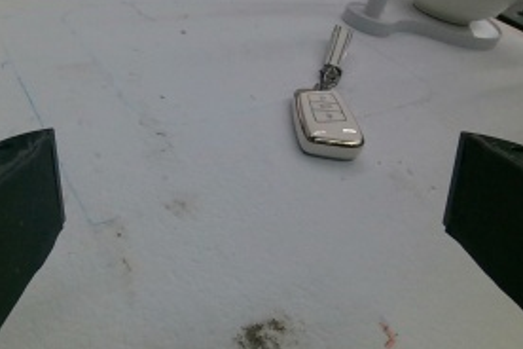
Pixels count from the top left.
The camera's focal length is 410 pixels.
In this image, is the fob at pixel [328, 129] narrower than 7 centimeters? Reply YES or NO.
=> YES
